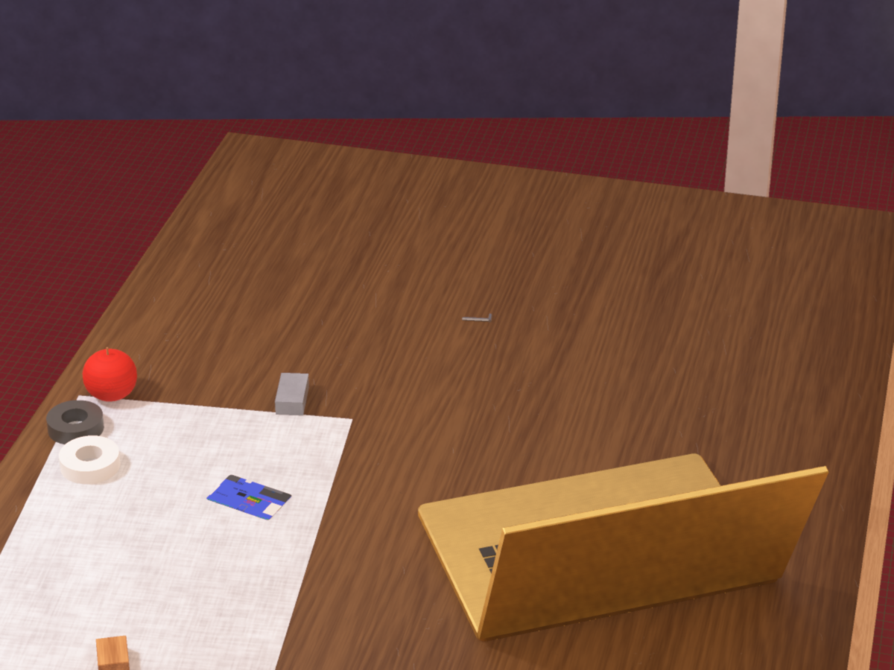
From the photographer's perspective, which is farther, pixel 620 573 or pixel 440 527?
pixel 440 527

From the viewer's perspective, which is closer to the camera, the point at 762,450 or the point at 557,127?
the point at 762,450

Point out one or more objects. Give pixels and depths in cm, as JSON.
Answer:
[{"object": "card", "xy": [249, 497], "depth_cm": 260.7}, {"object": "block", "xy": [112, 653], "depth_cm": 235.4}]

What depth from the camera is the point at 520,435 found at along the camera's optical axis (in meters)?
2.71

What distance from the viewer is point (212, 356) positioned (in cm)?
285.5

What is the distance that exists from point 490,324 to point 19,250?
1.87 meters

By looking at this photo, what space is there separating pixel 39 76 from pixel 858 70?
1814 millimetres

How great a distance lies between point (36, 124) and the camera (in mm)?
4989

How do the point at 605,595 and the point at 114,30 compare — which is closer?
the point at 605,595

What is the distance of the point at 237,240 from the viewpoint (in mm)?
3095

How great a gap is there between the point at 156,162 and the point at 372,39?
0.54 metres

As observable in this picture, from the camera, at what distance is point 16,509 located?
8.496ft

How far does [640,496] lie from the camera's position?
2.59m

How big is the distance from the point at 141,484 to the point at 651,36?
8.398 feet

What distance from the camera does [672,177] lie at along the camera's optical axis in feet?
15.72

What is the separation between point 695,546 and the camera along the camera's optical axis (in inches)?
92.79

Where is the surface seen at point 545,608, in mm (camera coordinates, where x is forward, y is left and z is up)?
(2376, -105, -291)

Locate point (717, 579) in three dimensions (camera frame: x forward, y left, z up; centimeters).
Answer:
(243.5, -29.4, -26.6)
